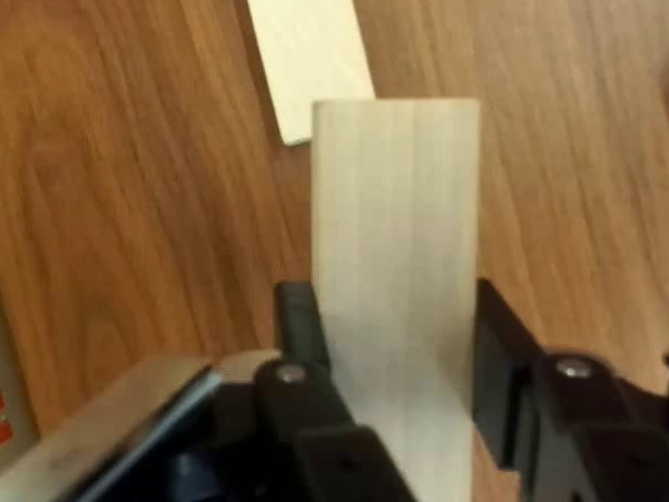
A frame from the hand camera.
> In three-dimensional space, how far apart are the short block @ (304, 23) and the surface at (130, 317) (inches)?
4.3
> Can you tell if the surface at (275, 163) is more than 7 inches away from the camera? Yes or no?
yes
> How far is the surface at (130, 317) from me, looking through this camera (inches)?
10.4
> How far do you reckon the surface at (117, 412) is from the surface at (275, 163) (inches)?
6.0
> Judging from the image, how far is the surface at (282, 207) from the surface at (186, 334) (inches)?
2.1
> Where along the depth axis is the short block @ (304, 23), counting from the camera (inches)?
9.4
